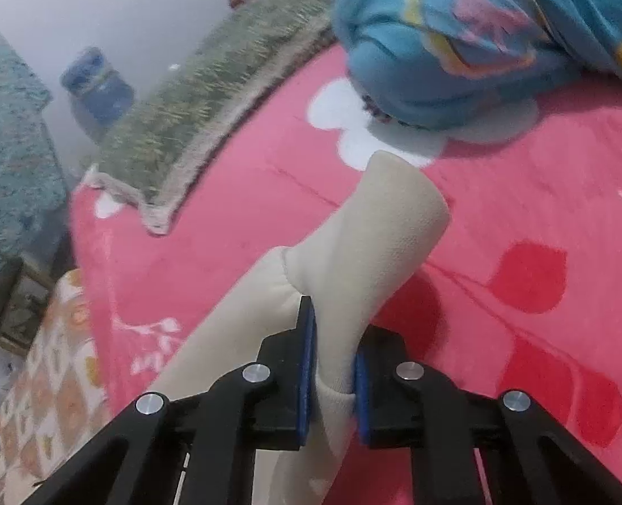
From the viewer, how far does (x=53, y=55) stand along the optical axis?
1.14 metres

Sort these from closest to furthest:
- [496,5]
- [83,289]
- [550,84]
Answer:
[496,5], [550,84], [83,289]

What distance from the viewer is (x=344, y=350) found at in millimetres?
98

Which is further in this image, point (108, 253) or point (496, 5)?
point (108, 253)

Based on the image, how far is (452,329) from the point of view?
0.569 ft

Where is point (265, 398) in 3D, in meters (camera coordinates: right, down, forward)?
(-0.011, 0.035, 0.078)

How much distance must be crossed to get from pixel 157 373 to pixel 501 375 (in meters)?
0.24

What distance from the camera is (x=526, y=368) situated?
0.466 feet

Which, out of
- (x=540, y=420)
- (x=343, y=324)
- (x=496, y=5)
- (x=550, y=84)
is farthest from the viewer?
(x=550, y=84)

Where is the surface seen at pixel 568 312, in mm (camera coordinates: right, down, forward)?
(133, 35, 144)

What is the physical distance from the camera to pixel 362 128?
311 millimetres

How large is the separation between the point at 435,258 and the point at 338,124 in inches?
7.46

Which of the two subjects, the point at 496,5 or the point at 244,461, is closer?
the point at 244,461

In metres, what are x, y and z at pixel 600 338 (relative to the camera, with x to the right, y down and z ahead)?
(0.144, 0.048, 0.127)

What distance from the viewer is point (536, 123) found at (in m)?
0.22

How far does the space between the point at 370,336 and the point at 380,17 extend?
0.23m

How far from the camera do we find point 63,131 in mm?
1398

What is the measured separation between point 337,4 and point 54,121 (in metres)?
1.77

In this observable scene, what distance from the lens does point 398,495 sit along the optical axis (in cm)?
13.7

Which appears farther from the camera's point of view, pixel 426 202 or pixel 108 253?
pixel 108 253

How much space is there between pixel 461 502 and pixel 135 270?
0.36 metres

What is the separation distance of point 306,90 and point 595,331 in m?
0.40

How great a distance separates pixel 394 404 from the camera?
0.07 meters
